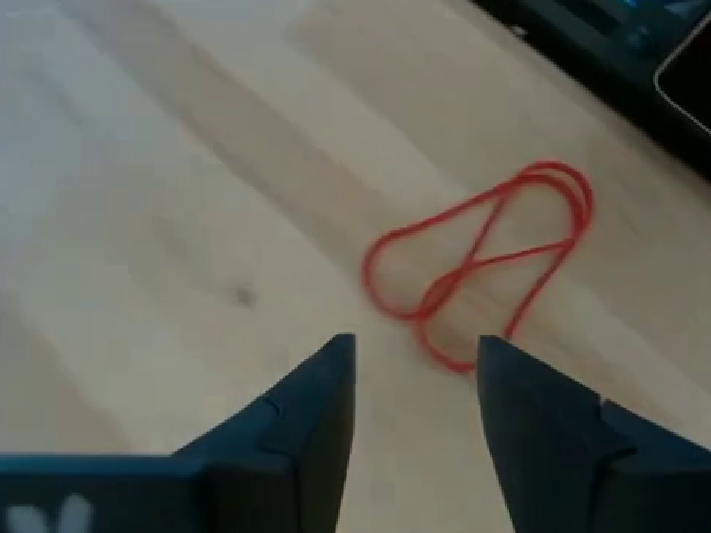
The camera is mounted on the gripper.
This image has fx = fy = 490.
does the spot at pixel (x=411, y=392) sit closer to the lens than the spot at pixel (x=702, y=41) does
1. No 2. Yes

1

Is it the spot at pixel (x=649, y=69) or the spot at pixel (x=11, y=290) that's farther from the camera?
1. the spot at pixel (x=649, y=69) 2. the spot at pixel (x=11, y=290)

2

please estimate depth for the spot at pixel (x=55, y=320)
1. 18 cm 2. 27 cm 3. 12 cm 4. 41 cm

1

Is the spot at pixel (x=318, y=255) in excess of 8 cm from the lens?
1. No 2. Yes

2

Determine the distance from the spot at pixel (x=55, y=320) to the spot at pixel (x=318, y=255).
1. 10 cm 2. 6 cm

1

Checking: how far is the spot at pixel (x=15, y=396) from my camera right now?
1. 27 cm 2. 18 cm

2

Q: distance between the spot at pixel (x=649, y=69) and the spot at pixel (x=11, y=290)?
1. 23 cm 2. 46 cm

1

